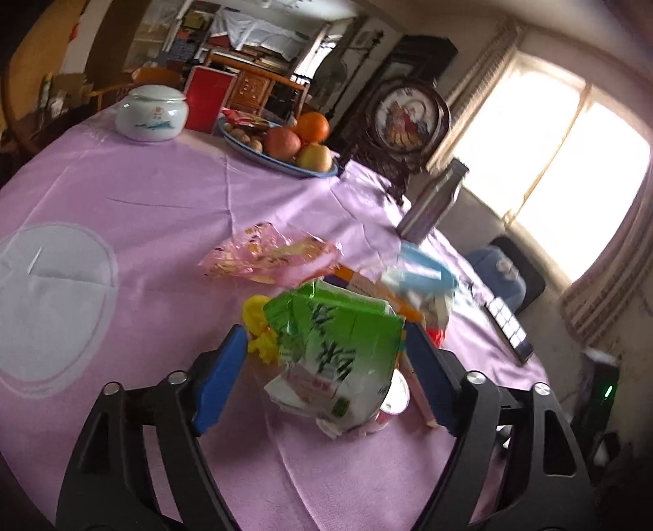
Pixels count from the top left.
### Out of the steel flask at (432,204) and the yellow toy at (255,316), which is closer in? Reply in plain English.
Of the two, the steel flask at (432,204) and the yellow toy at (255,316), the one nearest the camera is the yellow toy.

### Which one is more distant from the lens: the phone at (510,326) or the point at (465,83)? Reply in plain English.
Out of the phone at (510,326) and the point at (465,83), the one further from the camera is the point at (465,83).

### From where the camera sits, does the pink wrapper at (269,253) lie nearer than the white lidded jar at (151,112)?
Yes.

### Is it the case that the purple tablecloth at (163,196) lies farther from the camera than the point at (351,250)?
No.

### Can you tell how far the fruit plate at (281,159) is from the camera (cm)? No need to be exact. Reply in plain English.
Along the camera's viewing axis, the fruit plate at (281,159) is 47 centimetres out.

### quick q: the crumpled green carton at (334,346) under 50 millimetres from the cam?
No.

